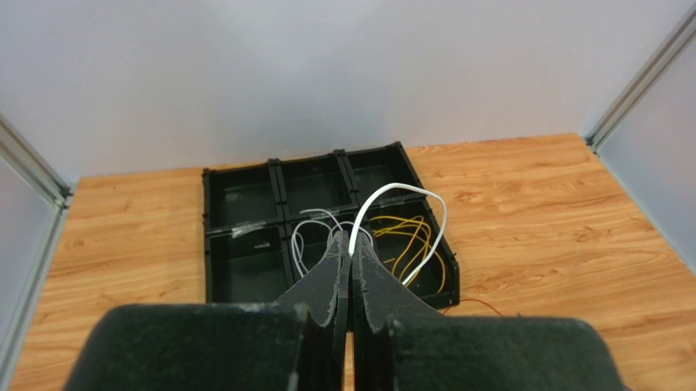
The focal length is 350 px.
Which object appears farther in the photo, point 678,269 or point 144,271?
point 678,269

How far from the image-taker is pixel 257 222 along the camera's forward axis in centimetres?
53.9

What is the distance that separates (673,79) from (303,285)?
931 mm

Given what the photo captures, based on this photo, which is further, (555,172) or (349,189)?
(555,172)

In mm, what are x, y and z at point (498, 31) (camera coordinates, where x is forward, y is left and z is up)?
(598, -249, 286)

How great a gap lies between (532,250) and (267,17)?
596 mm

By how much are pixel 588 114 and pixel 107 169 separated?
104.5 cm

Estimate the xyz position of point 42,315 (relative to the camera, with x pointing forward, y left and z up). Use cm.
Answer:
(51.4, 45.7, -17.3)

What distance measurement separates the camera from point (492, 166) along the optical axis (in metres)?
0.772

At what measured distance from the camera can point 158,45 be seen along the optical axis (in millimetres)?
506

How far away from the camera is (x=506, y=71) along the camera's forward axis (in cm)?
67.0

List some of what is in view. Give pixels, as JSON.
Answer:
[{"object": "white cable", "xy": [409, 189]}]

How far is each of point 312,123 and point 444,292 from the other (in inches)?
15.29

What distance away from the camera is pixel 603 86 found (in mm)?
755

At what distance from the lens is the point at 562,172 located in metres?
0.777

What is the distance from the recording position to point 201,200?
0.660 m

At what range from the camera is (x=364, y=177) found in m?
0.722

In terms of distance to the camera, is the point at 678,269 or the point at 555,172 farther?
the point at 555,172
